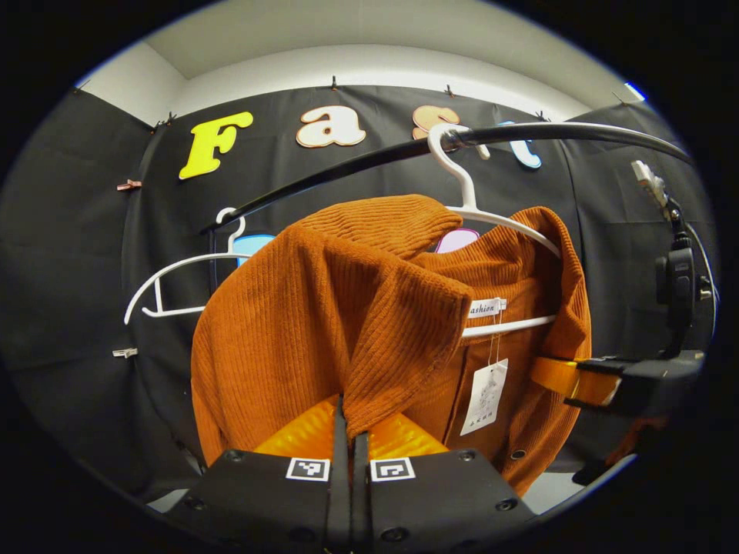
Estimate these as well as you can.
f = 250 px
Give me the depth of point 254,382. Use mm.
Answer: 118 millimetres
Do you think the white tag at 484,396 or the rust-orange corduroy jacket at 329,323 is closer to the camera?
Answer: the rust-orange corduroy jacket
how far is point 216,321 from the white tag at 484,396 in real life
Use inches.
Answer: 10.0 inches
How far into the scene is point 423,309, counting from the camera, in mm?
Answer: 107 millimetres
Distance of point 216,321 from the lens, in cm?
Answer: 12.1 centimetres
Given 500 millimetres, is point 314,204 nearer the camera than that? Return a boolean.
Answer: false
